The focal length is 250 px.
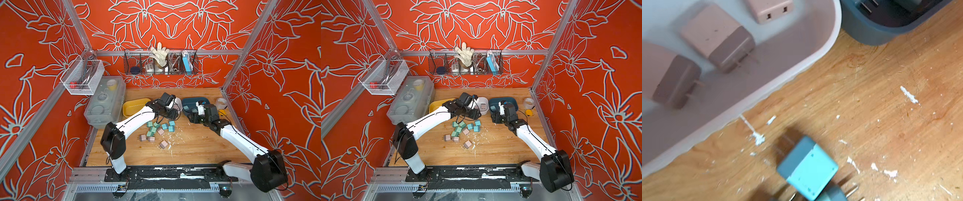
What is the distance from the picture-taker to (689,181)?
0.258 meters

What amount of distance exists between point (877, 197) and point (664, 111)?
0.722 ft

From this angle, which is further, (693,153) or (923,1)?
(923,1)

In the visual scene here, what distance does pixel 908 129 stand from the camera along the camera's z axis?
0.894ft

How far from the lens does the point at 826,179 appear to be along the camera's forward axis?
0.235 meters

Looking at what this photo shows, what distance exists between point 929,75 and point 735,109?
8.84 inches

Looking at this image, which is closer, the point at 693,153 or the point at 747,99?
the point at 747,99

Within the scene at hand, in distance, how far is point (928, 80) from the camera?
28.4 centimetres

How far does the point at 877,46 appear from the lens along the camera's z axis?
287 millimetres

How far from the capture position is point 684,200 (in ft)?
0.837

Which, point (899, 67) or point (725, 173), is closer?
point (725, 173)

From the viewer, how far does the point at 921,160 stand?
10.50 inches

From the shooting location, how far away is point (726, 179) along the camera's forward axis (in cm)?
25.9

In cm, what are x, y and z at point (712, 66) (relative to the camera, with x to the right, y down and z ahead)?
(-8.2, -3.0, 27.1)

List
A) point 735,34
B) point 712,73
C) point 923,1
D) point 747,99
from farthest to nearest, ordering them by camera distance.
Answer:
1. point 923,1
2. point 712,73
3. point 735,34
4. point 747,99

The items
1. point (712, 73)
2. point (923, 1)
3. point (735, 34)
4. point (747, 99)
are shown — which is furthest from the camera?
point (923, 1)

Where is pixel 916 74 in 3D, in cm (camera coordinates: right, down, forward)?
(14.2, -3.1, 28.4)

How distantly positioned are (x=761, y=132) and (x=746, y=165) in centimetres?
3.2

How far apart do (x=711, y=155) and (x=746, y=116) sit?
0.045 m

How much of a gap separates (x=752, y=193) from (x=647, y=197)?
83mm

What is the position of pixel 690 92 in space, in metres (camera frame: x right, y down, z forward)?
(-0.098, -0.007, 0.266)

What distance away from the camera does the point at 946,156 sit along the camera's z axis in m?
0.269

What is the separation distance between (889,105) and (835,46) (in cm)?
9.1
